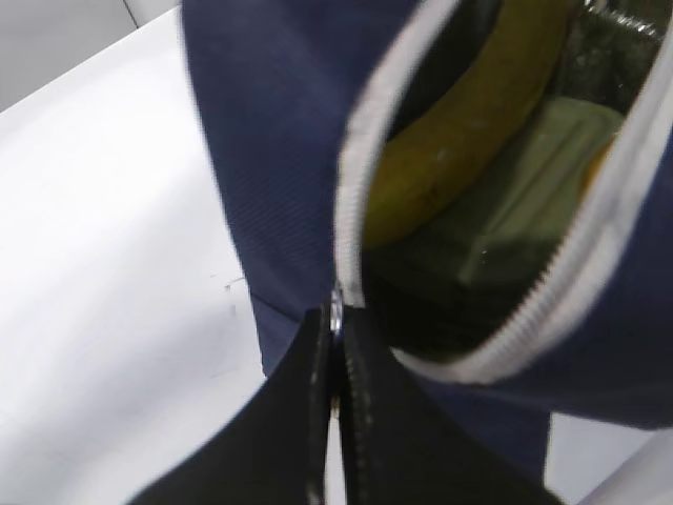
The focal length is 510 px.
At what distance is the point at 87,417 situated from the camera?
288 millimetres

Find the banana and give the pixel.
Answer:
(464, 137)

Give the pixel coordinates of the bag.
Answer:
(273, 137)

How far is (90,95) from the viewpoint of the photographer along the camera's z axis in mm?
578

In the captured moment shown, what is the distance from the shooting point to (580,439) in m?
0.232

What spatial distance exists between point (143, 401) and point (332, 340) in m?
0.225

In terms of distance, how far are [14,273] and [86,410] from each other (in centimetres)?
15.9

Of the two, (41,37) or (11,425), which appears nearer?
(11,425)

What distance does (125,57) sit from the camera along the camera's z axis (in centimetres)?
62.7

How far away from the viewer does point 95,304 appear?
34.7cm

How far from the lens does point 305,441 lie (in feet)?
0.228

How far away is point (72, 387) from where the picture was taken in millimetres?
305

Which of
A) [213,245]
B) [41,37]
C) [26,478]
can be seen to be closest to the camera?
[26,478]

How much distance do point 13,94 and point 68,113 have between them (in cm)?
24.5

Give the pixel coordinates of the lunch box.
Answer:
(537, 173)

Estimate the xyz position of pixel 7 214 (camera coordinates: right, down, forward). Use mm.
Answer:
(-286, -17, 450)

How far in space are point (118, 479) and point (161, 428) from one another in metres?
0.030

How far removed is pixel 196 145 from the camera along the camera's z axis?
0.459 metres

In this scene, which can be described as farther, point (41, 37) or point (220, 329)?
point (41, 37)

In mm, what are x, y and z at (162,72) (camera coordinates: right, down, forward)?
(-196, -179, 577)
